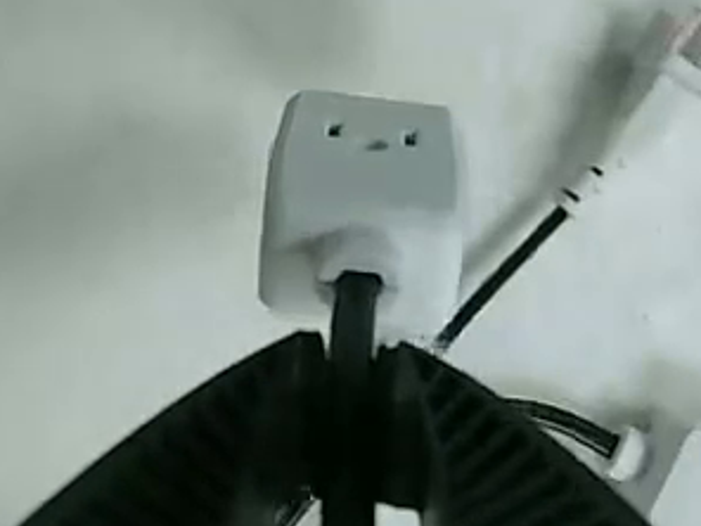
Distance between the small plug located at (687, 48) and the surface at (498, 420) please 12.7 cm.
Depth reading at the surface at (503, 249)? 23.2 cm.
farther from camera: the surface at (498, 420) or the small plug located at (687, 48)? The small plug located at (687, 48).
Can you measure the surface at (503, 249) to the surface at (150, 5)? 9.0 cm.
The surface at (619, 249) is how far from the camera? 23.5 cm.
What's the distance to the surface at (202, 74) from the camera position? 22.3 cm.
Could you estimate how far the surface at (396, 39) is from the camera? 22.6 cm.
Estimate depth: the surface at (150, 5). 22.1 cm.
